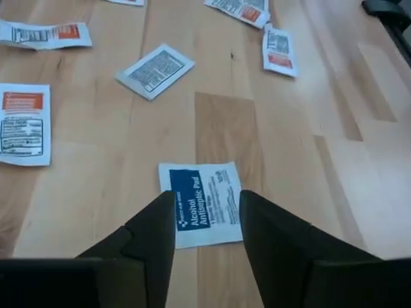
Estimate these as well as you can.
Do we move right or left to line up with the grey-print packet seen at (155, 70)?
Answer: Left
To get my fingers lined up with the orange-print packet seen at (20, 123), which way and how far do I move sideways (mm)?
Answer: 106 mm to the left
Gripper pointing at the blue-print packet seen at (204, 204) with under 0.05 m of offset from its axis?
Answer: Yes
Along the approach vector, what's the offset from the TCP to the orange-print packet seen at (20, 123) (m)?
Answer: Approx. 0.061 m
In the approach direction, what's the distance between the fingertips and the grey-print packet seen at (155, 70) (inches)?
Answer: Approx. 4.7 in
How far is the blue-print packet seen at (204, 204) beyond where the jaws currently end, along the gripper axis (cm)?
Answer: Approx. 4.2 cm
